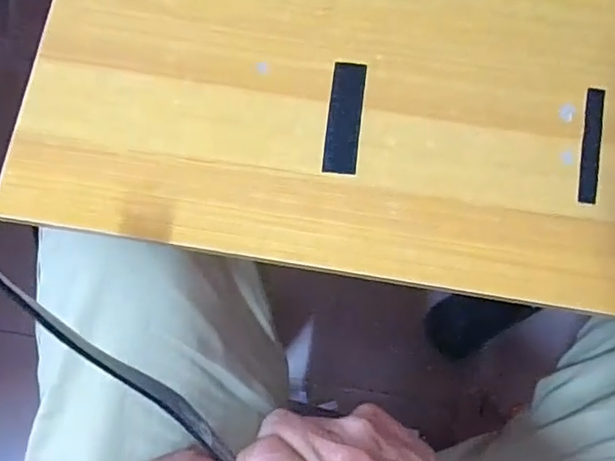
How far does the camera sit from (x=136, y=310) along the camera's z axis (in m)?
0.329

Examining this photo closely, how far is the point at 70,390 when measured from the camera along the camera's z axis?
31.5cm

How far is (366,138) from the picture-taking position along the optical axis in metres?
0.316

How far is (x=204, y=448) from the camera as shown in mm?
285

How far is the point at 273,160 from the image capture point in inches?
12.52

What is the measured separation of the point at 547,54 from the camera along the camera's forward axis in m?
0.330

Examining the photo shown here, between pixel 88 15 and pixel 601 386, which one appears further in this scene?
pixel 601 386

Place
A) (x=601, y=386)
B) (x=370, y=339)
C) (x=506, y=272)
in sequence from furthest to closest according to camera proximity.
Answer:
(x=370, y=339)
(x=601, y=386)
(x=506, y=272)

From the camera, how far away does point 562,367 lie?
1.474ft

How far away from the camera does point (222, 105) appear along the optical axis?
1.067 feet

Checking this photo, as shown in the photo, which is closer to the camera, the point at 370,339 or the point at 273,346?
the point at 273,346

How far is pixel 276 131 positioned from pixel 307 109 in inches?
0.89

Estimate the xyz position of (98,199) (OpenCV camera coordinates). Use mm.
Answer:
(-119, -18, 310)

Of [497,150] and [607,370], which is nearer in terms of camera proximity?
[497,150]

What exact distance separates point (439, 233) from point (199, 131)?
0.152 m

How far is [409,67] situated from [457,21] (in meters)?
0.045

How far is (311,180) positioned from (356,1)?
0.118 meters

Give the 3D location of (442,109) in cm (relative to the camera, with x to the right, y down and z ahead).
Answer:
(8.1, -7.2, 32.4)

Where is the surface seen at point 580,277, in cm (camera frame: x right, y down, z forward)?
(15.3, 2.6, 30.1)

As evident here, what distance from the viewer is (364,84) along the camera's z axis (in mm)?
323

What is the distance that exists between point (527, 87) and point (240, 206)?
0.187m

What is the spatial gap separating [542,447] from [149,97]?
37.6 centimetres

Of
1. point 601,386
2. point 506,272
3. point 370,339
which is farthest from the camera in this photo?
point 370,339
